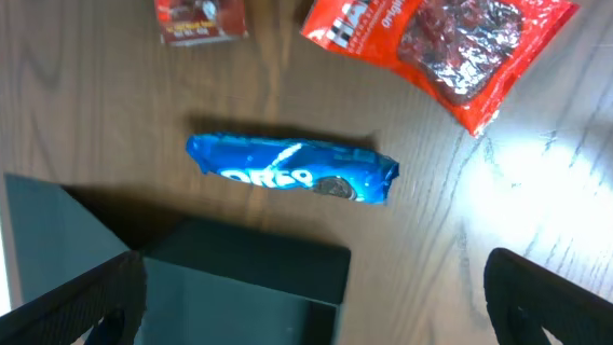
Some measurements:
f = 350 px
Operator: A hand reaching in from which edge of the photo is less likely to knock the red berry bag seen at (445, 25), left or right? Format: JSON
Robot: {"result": "left"}
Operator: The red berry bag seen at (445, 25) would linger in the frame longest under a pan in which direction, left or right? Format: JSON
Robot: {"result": "right"}
